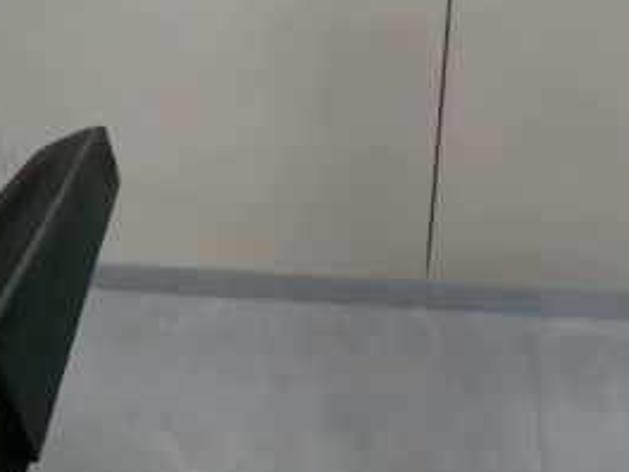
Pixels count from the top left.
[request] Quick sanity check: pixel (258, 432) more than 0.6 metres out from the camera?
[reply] Yes
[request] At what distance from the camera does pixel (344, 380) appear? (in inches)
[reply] 32.2 inches from the camera.
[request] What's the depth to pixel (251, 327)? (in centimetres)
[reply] The depth is 86.5 centimetres.
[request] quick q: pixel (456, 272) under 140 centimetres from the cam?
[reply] Yes
